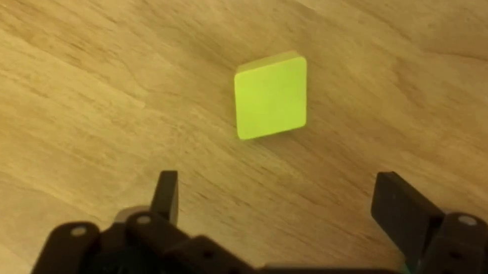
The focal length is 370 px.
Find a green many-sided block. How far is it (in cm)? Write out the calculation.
Pixel: (270, 80)
Edge pixels: (235, 97), (305, 93)
Size in pixels = sqrt((305 - 235)^2 + (97 - 93)^2) = 70 px
Actual size: about 2.8 cm
Distance from the camera = focal length * actual size / size in pixels = 370 * 2.8 / 70 = 14.8 cm
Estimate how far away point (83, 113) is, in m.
0.197
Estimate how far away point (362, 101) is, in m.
0.178
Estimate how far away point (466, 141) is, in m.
0.178
